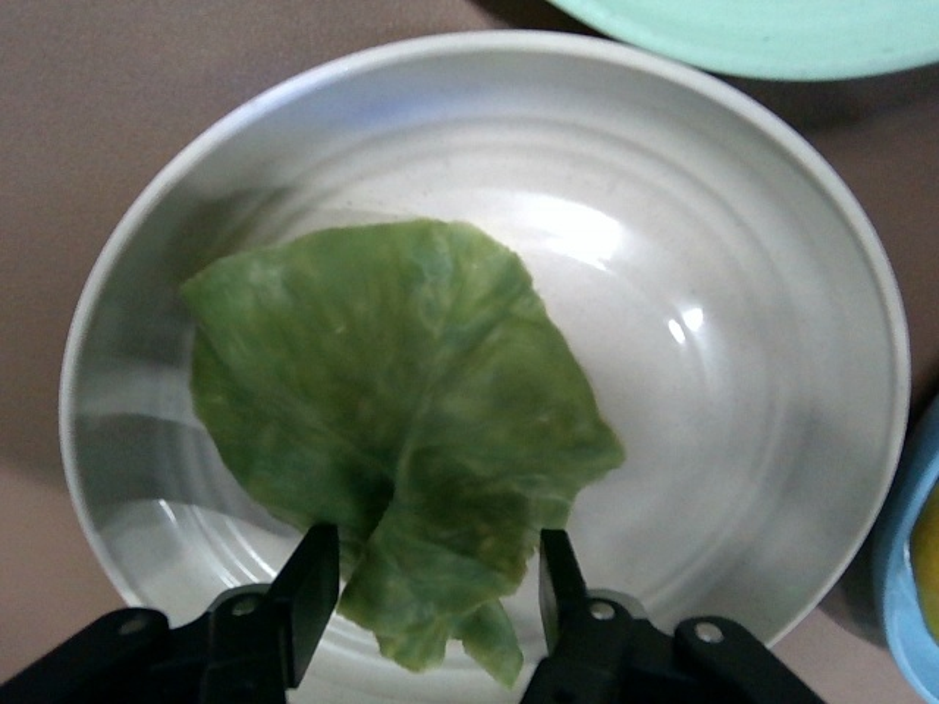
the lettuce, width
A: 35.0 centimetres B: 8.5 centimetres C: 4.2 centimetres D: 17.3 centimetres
B
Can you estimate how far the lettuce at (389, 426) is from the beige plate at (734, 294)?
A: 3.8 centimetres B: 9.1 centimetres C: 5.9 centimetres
B
